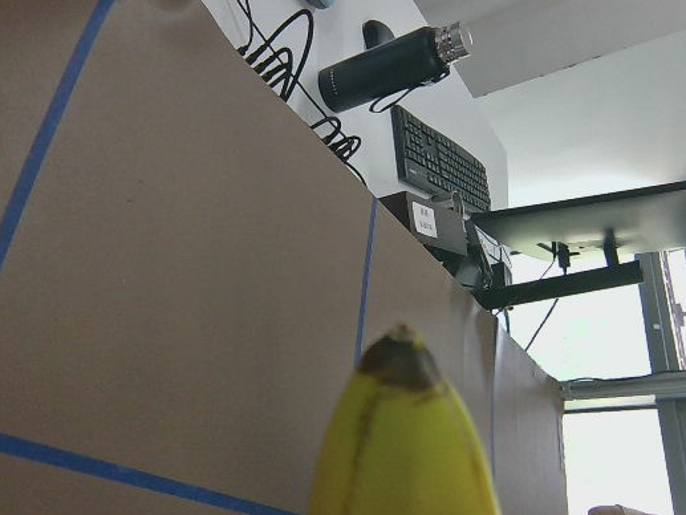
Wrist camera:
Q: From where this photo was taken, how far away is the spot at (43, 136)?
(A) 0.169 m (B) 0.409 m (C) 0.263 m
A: B
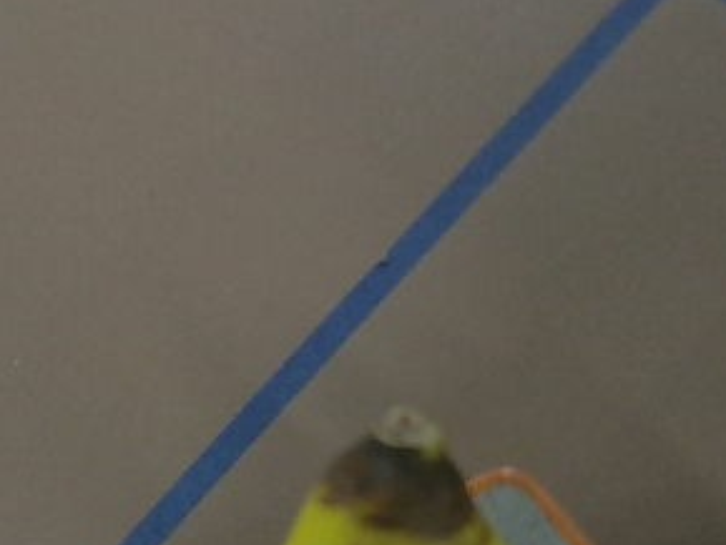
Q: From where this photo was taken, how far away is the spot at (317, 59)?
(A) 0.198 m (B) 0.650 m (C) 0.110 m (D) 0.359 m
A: D
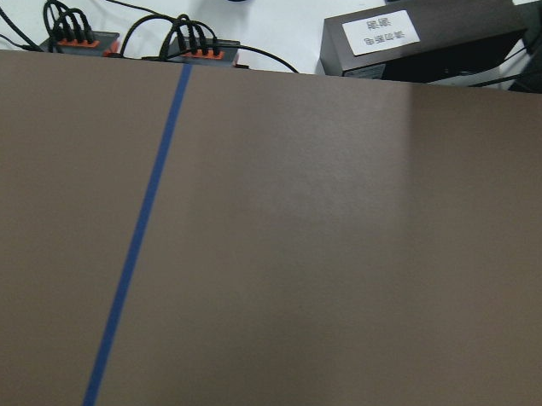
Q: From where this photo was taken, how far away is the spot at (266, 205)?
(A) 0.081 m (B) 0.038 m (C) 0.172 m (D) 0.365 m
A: D
